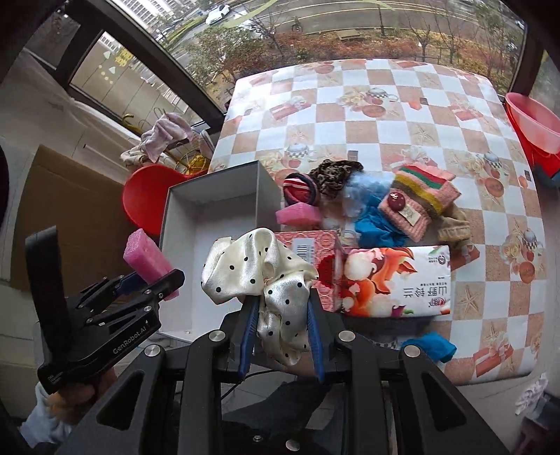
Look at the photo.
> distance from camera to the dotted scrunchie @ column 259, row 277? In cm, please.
11.2 centimetres.
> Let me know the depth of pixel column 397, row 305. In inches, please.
9.2 inches.
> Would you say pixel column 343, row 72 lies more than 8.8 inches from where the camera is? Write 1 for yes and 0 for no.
1
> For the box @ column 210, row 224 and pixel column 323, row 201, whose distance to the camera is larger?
The box @ column 210, row 224.
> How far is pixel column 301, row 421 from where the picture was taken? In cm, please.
35.0 centimetres.
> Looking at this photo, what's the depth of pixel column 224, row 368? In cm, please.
6.6 centimetres.
